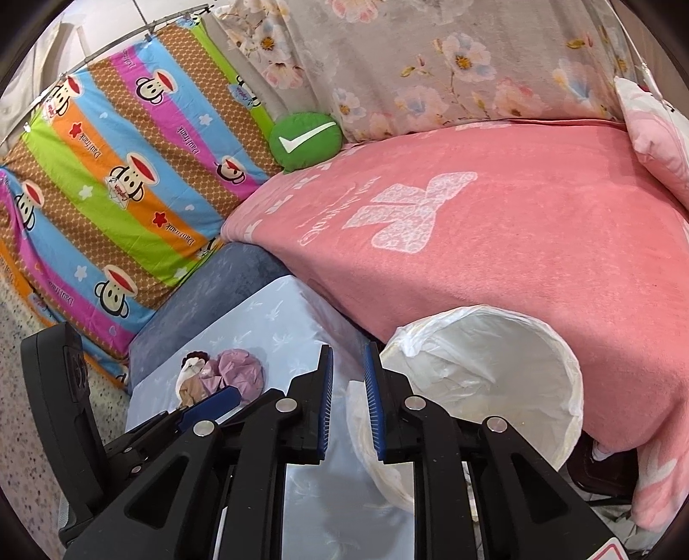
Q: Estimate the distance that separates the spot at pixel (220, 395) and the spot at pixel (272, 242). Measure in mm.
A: 601
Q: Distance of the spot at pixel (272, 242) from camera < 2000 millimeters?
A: Yes
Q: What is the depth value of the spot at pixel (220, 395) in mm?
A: 177
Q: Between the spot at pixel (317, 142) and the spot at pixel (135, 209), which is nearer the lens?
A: spot at pixel (135, 209)
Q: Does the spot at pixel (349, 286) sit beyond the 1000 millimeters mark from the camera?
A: No
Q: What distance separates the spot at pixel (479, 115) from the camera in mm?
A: 654
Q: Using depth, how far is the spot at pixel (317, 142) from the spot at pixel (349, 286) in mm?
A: 884
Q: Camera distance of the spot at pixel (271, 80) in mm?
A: 929
